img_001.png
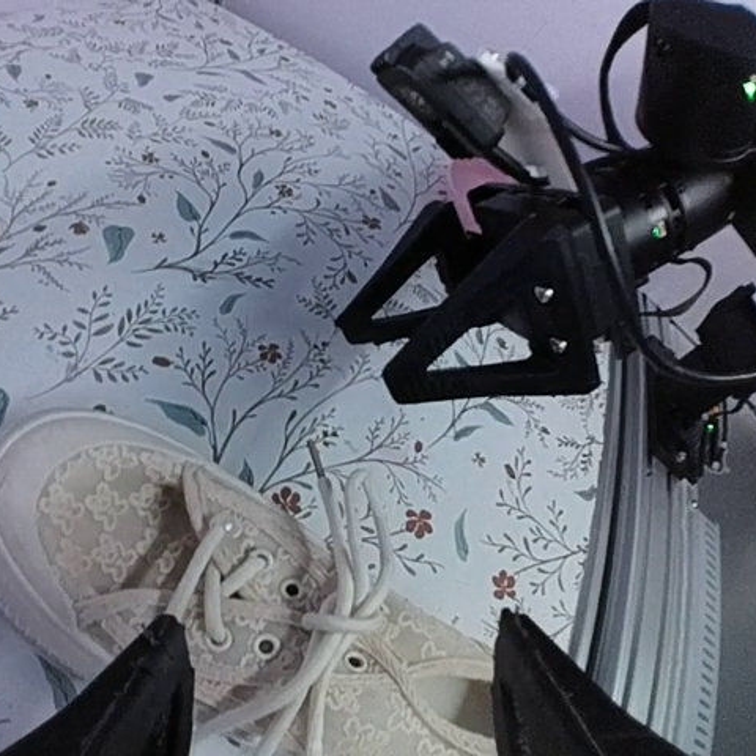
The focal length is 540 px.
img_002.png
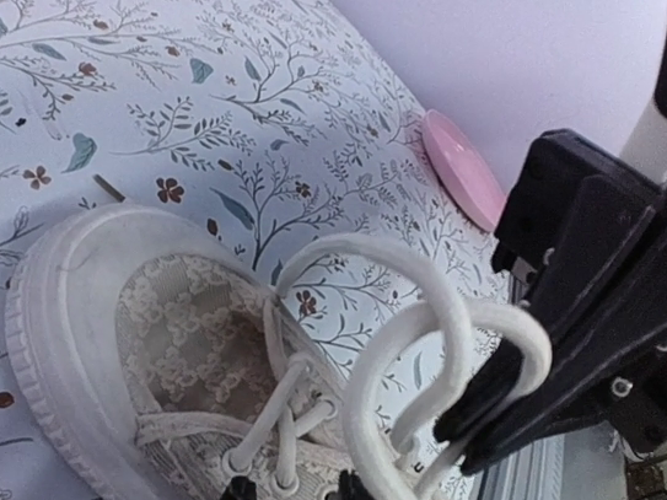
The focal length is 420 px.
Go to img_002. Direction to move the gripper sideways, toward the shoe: left.
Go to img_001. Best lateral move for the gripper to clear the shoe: right.
